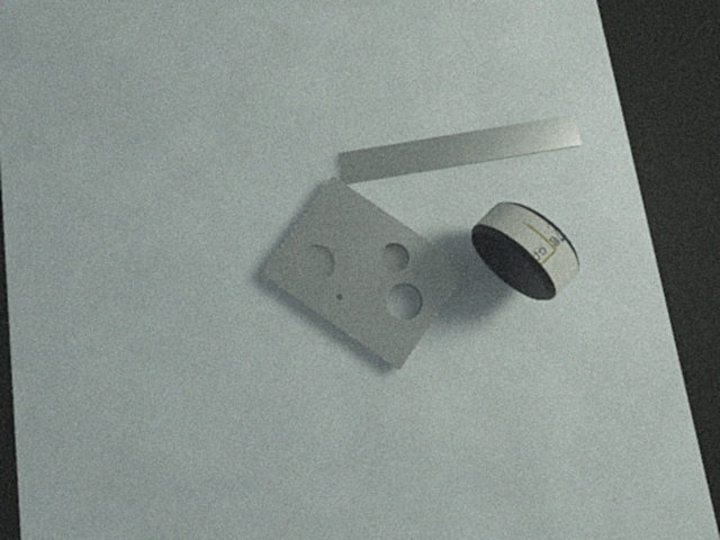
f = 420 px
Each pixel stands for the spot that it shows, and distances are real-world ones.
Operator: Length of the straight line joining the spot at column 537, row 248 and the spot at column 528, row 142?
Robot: 14.4 cm
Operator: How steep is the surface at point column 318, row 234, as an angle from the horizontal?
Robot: 0 deg
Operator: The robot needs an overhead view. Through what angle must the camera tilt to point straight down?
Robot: 6 deg
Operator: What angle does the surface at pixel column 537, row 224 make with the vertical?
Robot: 73 deg
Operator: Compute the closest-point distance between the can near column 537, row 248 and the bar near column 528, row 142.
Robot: 5.9 cm
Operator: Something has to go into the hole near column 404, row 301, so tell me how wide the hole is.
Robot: 3.2 cm
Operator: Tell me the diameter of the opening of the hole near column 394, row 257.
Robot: 2.6 cm
